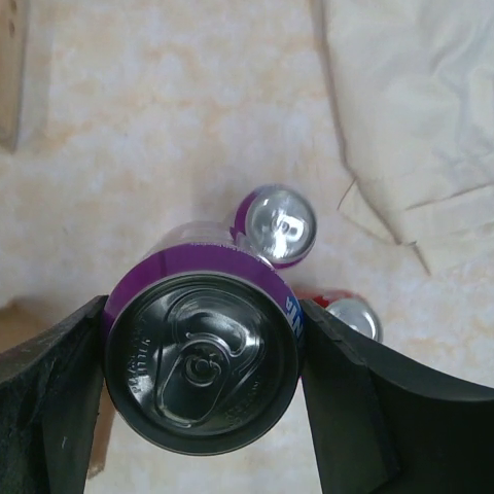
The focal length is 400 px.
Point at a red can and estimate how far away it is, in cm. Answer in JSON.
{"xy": [344, 304], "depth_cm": 29.7}
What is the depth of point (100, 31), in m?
0.400
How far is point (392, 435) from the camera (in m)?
0.066
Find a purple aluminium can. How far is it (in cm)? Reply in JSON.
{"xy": [204, 321], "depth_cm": 11.3}
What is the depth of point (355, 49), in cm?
39.6
